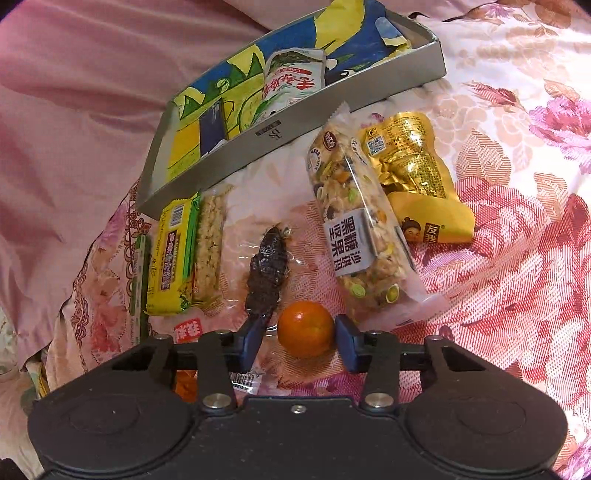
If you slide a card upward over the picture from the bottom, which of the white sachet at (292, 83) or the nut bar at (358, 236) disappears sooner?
the nut bar
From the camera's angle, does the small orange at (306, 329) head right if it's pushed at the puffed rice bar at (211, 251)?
no
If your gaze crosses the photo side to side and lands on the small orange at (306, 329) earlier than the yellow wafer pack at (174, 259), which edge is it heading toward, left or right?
left
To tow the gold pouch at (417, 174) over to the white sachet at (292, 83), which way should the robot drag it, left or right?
left
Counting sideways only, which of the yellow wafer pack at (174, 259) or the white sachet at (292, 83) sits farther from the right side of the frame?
the yellow wafer pack
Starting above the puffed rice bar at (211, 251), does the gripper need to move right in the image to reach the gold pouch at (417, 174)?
yes
